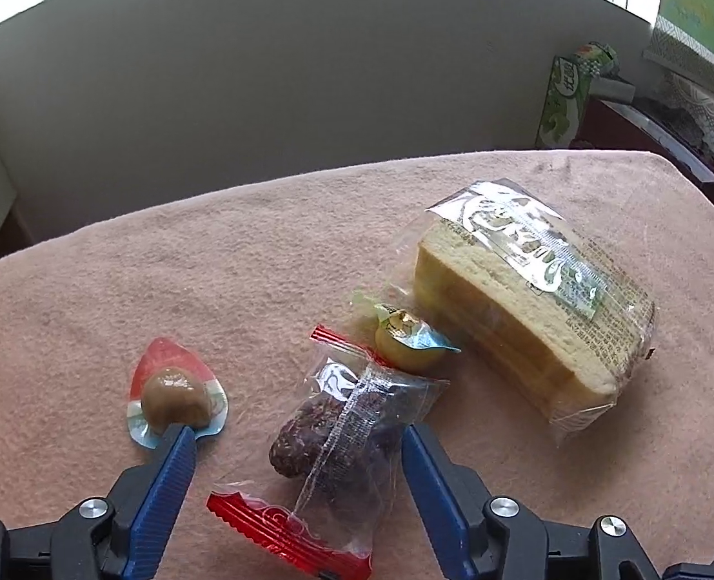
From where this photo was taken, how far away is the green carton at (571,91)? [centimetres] 69.2 cm from the camera.
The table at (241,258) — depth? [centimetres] About 19.4 cm.
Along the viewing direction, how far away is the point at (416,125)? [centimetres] I'd say 73.4 cm.
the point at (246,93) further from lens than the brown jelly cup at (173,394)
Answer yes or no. Yes.
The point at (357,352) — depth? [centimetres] Maybe 14.0 cm.
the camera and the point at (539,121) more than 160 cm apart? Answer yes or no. No.
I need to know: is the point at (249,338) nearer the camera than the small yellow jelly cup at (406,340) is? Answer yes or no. No.
